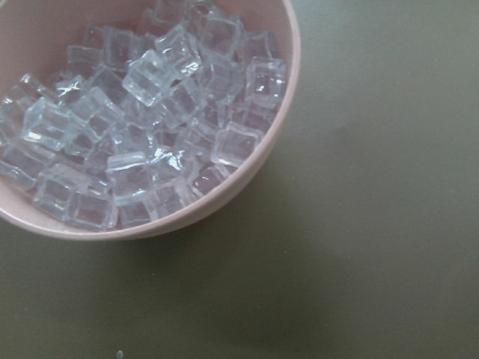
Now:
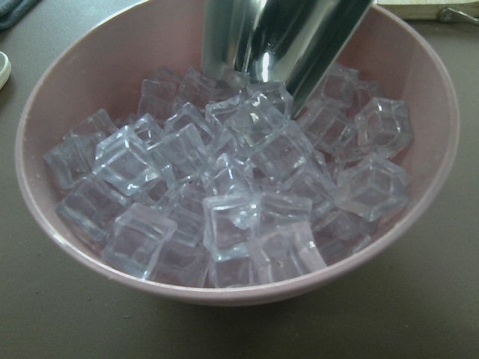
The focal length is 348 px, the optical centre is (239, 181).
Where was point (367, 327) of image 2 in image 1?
[223, 246]
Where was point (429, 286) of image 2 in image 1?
[277, 217]
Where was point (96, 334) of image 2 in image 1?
[34, 249]
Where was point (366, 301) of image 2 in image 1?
[227, 228]
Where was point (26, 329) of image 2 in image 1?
out of view
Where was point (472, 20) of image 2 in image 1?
out of view
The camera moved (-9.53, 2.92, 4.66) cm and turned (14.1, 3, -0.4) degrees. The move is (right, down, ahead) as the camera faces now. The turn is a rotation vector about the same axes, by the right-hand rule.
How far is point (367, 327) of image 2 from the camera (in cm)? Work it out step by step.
Match in image 1: (223, 246)
Lens distortion: small
Corrected for the turn = (223, 246) rotated by (-14.1, -3, 0.4) degrees = (202, 341)
Disparity in x = 202 - 367 = -165 px
Pixels from centre = 202 - 239 = -37 px
Depth = (focal length × move right - pixels from centre × move ahead) / disparity = (348 × (-9.53) - (-37) × 4.66) / (-165) = (-3316.44 - (-172.42)) / (-165) = -3144.02 / (-165) = 19.1 cm
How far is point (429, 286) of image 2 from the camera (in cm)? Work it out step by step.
Match in image 1: (277, 217)
Lens distortion: small
Corrected for the turn = (277, 217) rotated by (-14.1, -3, 0.4) degrees = (260, 308)
Disparity in x = 260 - 429 = -169 px
Pixels from centre = 260 - 239 = 21 px
Depth = (focal length × move right - pixels from centre × move ahead) / disparity = (348 × (-9.53) - 21 × 4.66) / (-169) = (-3316.44 - 97.86) / (-169) = -3414.3 / (-169) = 20.2 cm
